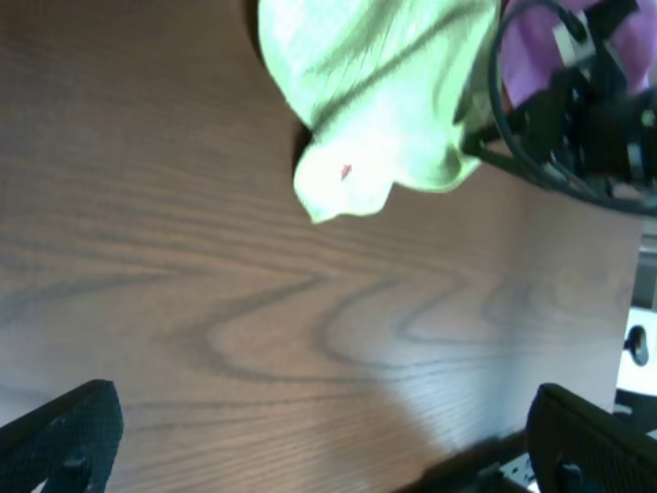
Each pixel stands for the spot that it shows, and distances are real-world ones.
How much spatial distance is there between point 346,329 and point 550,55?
33.4 centimetres

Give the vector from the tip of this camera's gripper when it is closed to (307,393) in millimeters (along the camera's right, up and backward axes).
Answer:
(-13, -72, -225)

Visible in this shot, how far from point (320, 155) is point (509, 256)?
30.9cm

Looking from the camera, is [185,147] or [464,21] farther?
[464,21]

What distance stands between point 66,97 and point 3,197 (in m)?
0.05

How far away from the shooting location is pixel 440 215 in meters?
0.40

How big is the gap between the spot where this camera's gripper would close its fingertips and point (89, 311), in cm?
16.5

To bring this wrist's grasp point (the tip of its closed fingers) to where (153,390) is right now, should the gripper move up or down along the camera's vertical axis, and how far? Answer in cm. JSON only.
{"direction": "down", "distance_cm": 4.5}

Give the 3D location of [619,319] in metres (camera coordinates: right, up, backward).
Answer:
(0.543, -0.137, -0.834)

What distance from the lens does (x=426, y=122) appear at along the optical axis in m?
0.35

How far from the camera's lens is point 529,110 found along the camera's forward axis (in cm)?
32.4

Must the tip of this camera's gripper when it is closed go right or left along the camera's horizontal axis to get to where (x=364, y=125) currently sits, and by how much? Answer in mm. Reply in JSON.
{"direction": "right", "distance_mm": 28}

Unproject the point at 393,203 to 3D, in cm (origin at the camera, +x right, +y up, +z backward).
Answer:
(5.2, 3.4, -35.8)

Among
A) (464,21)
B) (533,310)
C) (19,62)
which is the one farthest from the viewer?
(533,310)

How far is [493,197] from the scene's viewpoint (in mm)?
463

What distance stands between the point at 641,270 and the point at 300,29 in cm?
121.3

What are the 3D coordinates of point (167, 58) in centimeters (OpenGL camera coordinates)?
(-8.2, 9.6, -22.3)

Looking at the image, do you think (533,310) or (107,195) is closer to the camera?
(107,195)

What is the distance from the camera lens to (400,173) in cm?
34.9

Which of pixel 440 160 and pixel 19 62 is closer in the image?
pixel 19 62

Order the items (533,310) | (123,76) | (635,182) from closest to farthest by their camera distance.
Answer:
(123,76) → (635,182) → (533,310)

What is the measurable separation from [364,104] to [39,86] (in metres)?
0.19

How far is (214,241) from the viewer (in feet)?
0.84

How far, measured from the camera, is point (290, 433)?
0.31m

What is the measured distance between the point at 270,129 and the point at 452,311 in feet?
0.87

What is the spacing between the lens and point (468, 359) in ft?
1.55

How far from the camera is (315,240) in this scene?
30.7cm
